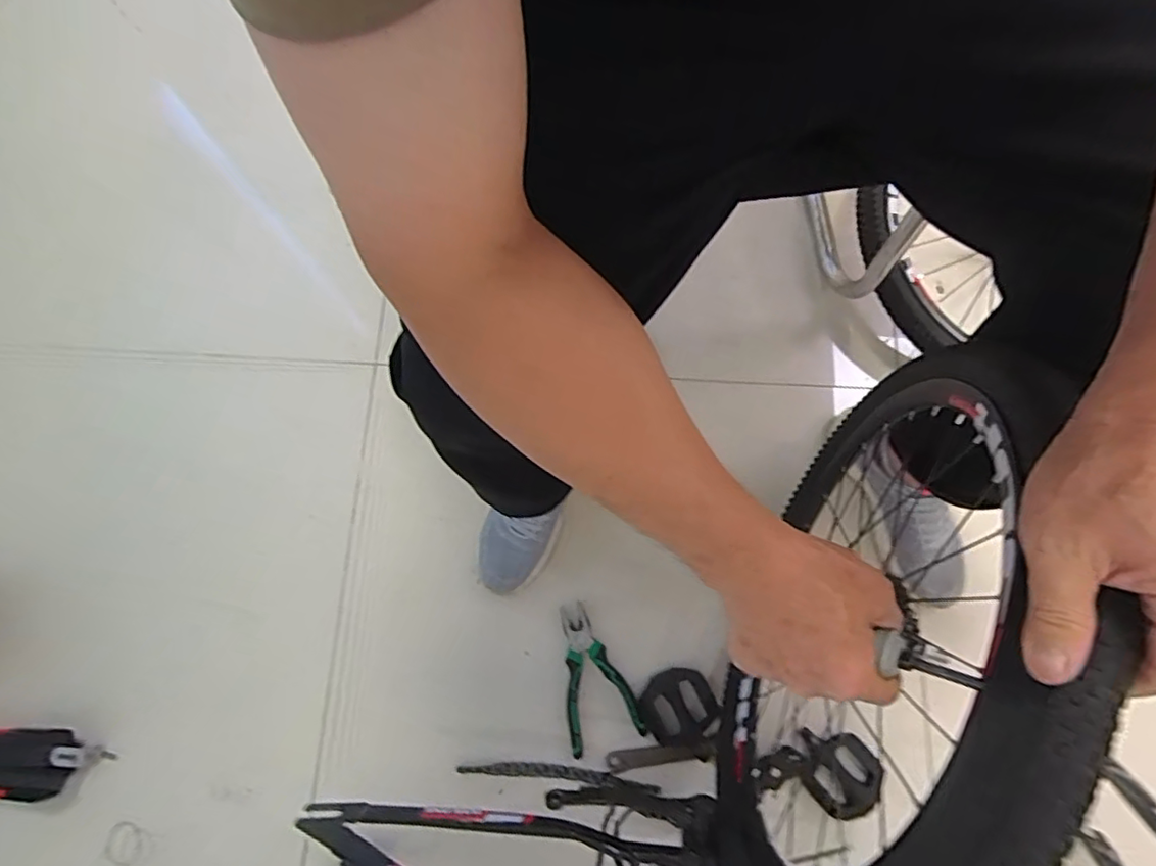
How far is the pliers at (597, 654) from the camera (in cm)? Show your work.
Edges: (575, 602), (580, 758)
Actual span across the line of sight ≈ 20.7 cm
Apparent span = √((580 - 575)² + (758 - 602)²) = 156 px
Focal length ≈ 580 px
Distance = focal length · actual span / apparent span = 580 · 20.7 / 156 = 77.0 cm
